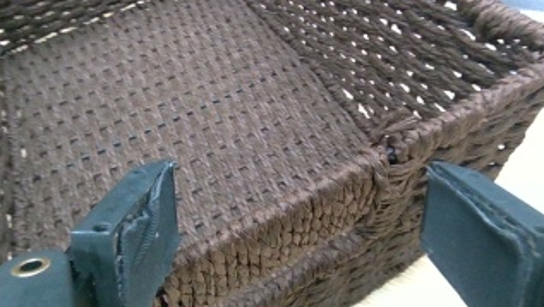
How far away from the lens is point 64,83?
0.32m

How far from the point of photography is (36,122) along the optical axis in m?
0.29

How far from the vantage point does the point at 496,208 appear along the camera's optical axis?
0.241ft

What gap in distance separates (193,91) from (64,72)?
0.12 m

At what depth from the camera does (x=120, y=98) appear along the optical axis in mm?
300

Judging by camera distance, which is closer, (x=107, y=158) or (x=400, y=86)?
(x=400, y=86)

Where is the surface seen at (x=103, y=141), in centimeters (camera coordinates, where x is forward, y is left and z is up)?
(27.3, 12.4, 0.9)

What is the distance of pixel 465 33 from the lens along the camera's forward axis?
193mm

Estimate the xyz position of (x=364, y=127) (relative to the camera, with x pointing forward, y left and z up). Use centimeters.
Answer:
(26.1, -6.4, 1.8)

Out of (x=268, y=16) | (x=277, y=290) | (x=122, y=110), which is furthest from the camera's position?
(x=268, y=16)

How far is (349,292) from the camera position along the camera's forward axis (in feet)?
0.60

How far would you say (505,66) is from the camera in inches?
7.03

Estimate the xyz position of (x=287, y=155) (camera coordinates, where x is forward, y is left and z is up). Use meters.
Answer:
(0.254, -0.010, -0.001)

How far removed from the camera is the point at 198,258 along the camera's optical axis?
8.8cm

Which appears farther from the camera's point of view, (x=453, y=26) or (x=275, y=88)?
(x=275, y=88)

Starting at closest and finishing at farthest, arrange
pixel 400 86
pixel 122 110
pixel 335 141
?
pixel 400 86 → pixel 335 141 → pixel 122 110

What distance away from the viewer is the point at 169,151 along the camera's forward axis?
26.3 centimetres

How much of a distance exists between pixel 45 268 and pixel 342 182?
87 millimetres

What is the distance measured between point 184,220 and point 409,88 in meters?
0.16

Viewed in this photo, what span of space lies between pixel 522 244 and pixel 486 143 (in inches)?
4.33

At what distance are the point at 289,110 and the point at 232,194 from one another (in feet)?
0.27

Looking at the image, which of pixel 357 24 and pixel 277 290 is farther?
pixel 357 24

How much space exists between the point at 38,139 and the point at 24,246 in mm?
91
